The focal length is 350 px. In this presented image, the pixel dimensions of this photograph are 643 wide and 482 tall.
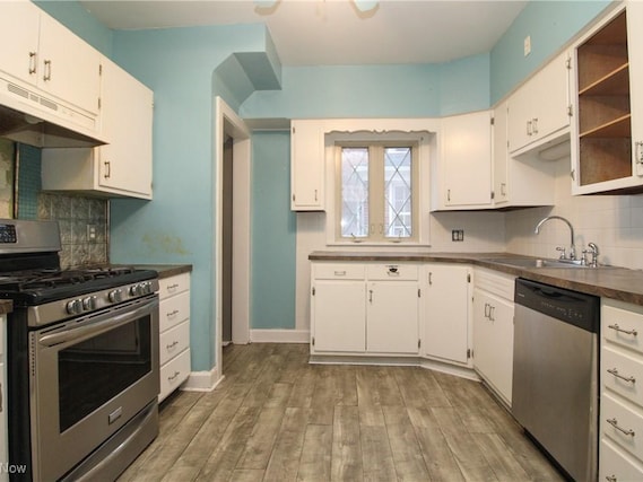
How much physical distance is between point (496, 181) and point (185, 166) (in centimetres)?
248

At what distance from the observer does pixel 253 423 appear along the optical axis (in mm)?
2040

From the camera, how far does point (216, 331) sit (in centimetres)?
266

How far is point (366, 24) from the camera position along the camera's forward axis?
2612 mm

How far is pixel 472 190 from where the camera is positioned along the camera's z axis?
303cm

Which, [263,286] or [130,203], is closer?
[130,203]

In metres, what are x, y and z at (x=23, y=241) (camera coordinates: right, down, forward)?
(-1.54, 0.00, 1.81)

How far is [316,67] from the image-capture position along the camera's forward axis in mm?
3245

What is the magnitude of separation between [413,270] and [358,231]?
0.88 metres

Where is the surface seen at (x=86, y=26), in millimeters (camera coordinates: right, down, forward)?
(-1592, -1455, 2374)

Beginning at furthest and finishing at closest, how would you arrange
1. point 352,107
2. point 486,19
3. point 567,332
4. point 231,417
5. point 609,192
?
point 352,107, point 486,19, point 231,417, point 609,192, point 567,332

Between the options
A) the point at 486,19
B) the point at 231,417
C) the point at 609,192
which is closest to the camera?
the point at 609,192

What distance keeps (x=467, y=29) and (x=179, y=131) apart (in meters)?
2.33

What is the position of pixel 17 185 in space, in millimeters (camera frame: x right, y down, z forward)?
(-1654, -301, 1911)

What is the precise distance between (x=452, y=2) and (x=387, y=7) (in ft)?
1.45

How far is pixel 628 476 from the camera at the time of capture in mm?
1202

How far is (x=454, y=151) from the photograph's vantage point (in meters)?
3.10

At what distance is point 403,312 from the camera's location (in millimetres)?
2902

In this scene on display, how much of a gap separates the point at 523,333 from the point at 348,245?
1936 millimetres

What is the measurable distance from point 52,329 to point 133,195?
130 cm

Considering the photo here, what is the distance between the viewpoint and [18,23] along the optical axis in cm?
156

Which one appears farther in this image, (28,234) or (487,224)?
(487,224)

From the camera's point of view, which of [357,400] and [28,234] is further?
[357,400]
